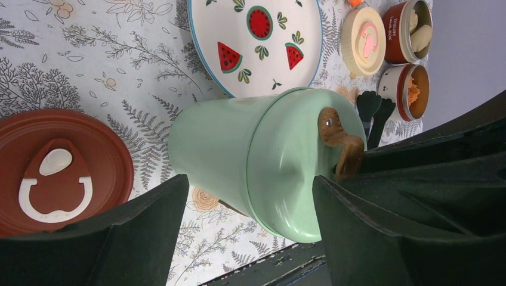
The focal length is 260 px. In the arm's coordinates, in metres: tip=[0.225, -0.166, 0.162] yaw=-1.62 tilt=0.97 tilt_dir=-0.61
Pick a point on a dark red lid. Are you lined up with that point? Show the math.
Dark red lid: pixel (37, 131)
Spot straight below the gripper: (242, 175)
Gap right in the image: about -0.100 m
Gap up in the image: about 0.025 m
Image right, in the arm's axes = (cos(yaw), sin(yaw)) = (cos(-1.62), sin(-1.62)) = (-0.049, -0.999)
Image up, in the arm's axes = (-sin(yaw), cos(yaw)) = (0.999, -0.049)
Move = gap right * image right + gap up * image up = -0.100 * (-0.049, -0.999) + 0.025 * (0.999, -0.049) = (0.030, 0.099) m
Goal = tip + move = (0.225, -0.166) + (0.030, 0.099) = (0.255, -0.067) m
Length of the move = sqrt(0.030^2 + 0.099^2) = 0.103 m
Lined up (within 0.02 m)? 0.103 >= 0.02, so no
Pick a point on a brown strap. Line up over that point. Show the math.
Brown strap: pixel (334, 137)
Spot straight below the gripper: (242, 175)
Gap right in the image: about 0.050 m
Gap up in the image: about 0.023 m
Image right, in the arm's axes = (cos(yaw), sin(yaw)) = (cos(-1.62), sin(-1.62)) = (-0.049, -0.999)
Image up, in the arm's axes = (-sin(yaw), cos(yaw)) = (0.999, -0.049)
Move = gap right * image right + gap up * image up = 0.050 * (-0.049, -0.999) + 0.023 * (0.999, -0.049) = (0.021, -0.051) m
Goal = tip + move = (0.225, -0.166) + (0.021, -0.051) = (0.246, -0.217) m
Length of the move = sqrt(0.021^2 + (-0.051)^2) = 0.055 m
Lined up before moving (within 0.02 m)? 0.055 >= 0.02, so no
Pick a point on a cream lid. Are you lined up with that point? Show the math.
Cream lid: pixel (363, 34)
Spot straight below the gripper: (242, 175)
Gap right in the image: about 0.338 m
Gap up in the image: about 0.183 m
Image right, in the arm's axes = (cos(yaw), sin(yaw)) = (cos(-1.62), sin(-1.62)) = (-0.049, -0.999)
Image up, in the arm's axes = (-sin(yaw), cos(yaw)) = (0.999, -0.049)
Move = gap right * image right + gap up * image up = 0.338 * (-0.049, -0.999) + 0.183 * (0.999, -0.049) = (0.166, -0.347) m
Goal = tip + move = (0.225, -0.166) + (0.166, -0.347) = (0.391, -0.513) m
Length of the move = sqrt(0.166^2 + (-0.347)^2) = 0.385 m
Lined up (within 0.02 m)? 0.385 >= 0.02, so no
